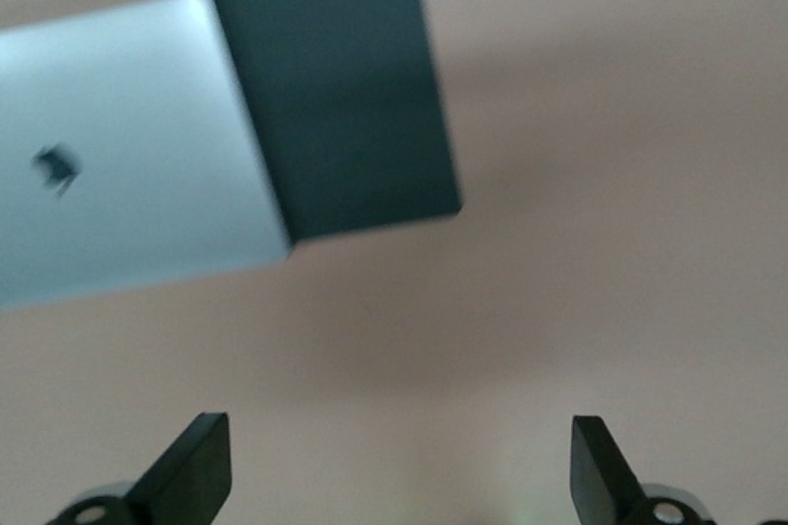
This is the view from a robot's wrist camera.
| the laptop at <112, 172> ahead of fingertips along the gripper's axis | 28.2 cm. |
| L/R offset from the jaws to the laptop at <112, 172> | Left by 23.9 cm. |
